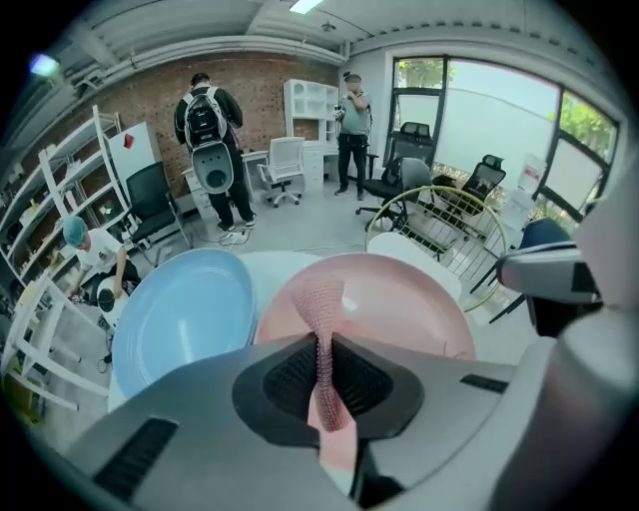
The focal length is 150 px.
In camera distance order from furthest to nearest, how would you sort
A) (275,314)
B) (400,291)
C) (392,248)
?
(392,248) → (400,291) → (275,314)

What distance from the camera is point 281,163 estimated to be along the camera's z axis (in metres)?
1.67

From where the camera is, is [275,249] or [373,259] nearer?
[373,259]

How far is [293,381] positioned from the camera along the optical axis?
79 mm

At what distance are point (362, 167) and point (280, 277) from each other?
2.23 meters

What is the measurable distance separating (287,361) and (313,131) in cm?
339.8

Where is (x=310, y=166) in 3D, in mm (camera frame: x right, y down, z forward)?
(-169, -1488, 2220)

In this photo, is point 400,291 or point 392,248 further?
point 392,248

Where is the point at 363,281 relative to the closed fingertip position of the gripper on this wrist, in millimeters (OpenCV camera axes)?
(59, -17, 115)

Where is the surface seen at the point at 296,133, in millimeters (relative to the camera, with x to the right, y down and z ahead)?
(-443, -2271, 2269)

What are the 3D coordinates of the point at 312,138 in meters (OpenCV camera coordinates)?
(-0.163, -2.318, 2.469)

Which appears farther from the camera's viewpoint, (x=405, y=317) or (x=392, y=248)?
(x=392, y=248)

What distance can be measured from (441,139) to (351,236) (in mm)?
2230

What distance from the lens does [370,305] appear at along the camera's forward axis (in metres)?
0.21

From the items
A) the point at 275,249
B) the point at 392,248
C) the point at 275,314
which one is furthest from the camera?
the point at 275,249

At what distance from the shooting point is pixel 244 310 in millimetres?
184

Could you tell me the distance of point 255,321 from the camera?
0.527 ft

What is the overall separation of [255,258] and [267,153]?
7.324 ft

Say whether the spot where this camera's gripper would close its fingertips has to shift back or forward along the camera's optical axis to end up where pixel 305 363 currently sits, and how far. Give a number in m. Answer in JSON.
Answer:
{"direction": "back", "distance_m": 0.028}

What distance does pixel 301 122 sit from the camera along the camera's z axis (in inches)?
85.81

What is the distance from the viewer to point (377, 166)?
2447 millimetres

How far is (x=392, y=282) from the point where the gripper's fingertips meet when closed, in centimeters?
15.1

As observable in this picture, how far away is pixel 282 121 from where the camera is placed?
2.03 meters

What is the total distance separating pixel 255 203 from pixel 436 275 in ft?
7.67

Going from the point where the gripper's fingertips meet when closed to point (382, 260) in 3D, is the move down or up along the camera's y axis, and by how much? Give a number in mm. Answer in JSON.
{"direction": "up", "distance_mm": 49}

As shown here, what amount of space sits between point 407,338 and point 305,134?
329.4 cm

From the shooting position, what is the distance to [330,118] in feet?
7.28
